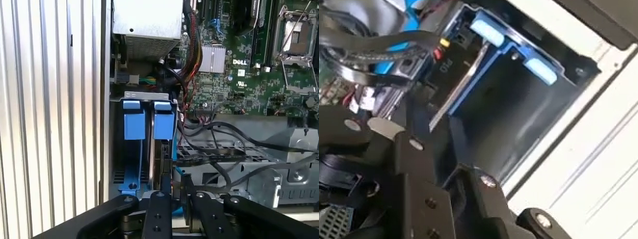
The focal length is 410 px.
Query: How far does the camera sit from the spot at x=425, y=63?
(1) 2 inches
(2) 4 inches
(3) 15 inches
(4) 8 inches
Result: 4
Query: Between the spot at x=522, y=194 and the spot at x=546, y=117, what's closest to the camera?
(1) the spot at x=522, y=194
(2) the spot at x=546, y=117
Result: 2
Query: At what distance from the camera does the spot at x=633, y=5 appear?
(1) 13 inches
(2) 7 inches
Result: 2
